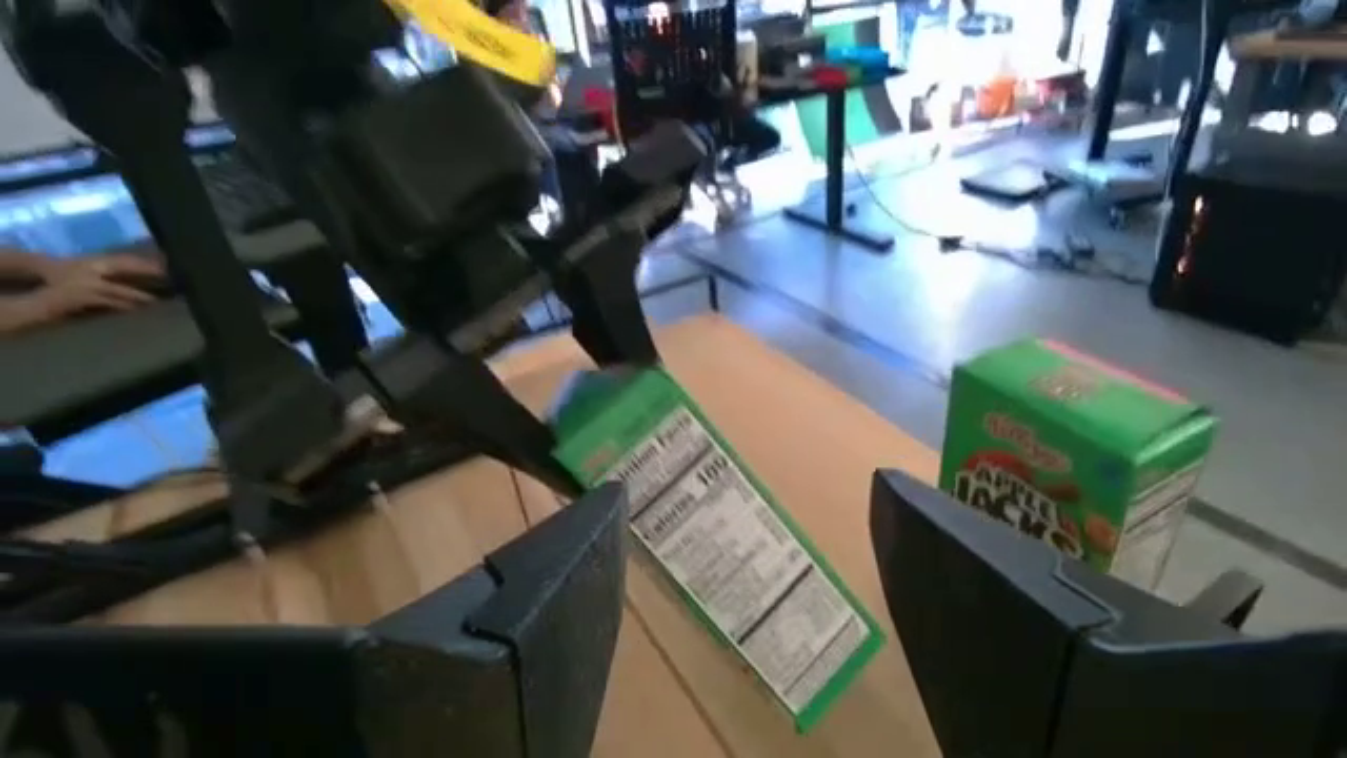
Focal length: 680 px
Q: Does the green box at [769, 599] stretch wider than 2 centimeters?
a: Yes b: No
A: a
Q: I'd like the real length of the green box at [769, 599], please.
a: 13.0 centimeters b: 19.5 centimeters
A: a
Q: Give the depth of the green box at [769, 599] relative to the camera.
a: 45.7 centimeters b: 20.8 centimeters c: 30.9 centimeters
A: b
